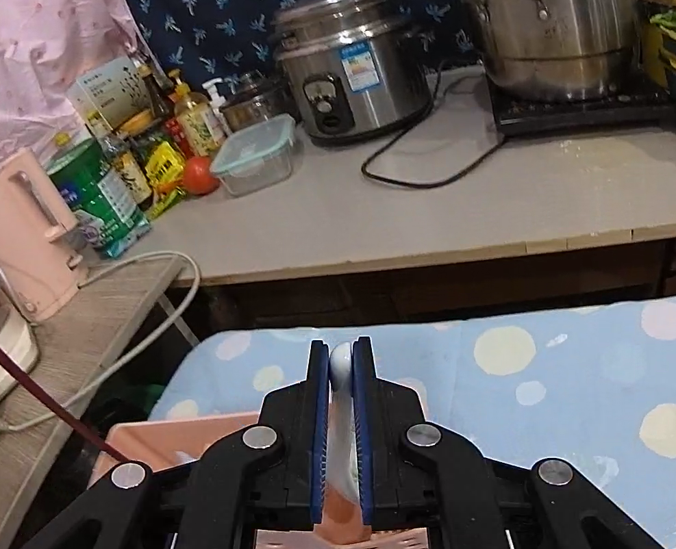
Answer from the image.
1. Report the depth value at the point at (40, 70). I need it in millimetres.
About 710 mm.
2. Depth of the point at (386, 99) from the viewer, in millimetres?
About 655 mm.
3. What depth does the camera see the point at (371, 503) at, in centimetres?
About 6.4 cm.
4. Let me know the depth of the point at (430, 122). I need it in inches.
About 27.4 in.
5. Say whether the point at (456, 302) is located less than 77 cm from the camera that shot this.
Yep.
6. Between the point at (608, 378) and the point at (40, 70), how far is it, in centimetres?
About 113.2 cm.
